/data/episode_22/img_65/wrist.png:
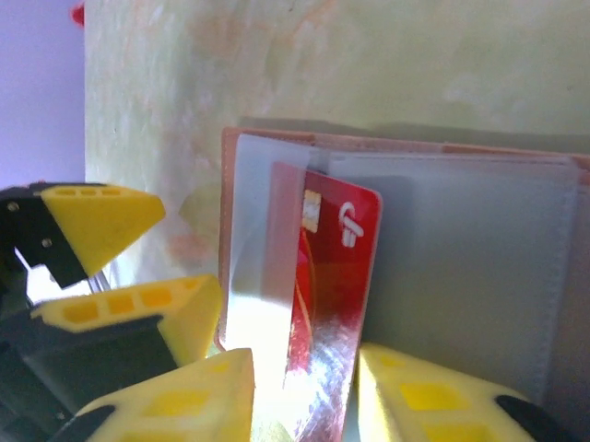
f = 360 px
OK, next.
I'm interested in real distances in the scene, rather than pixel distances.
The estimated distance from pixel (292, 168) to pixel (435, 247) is 50mm.
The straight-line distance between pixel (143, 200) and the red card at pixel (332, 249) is 160mm.
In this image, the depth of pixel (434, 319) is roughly 83mm.
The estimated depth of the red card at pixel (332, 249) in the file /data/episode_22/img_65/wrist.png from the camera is 95mm.
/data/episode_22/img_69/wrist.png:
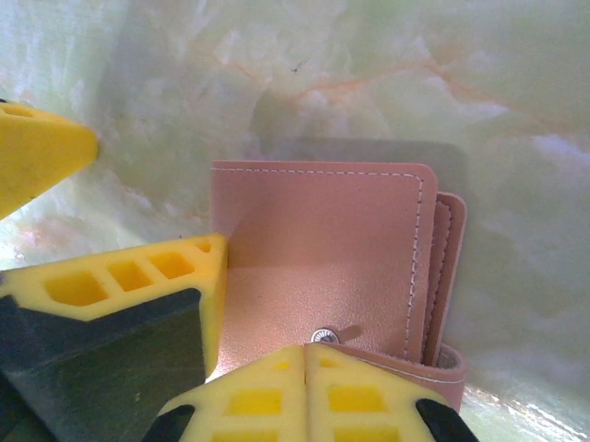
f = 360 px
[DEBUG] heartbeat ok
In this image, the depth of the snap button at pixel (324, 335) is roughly 108mm.
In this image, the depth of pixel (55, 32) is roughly 173mm.
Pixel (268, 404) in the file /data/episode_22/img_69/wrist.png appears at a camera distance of 71mm.
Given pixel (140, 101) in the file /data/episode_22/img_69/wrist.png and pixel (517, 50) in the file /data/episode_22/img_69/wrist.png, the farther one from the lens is pixel (140, 101) in the file /data/episode_22/img_69/wrist.png.
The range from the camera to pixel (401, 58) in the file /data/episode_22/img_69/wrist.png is 98mm.
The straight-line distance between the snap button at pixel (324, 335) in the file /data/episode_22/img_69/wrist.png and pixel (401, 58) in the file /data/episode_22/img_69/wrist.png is 82mm.
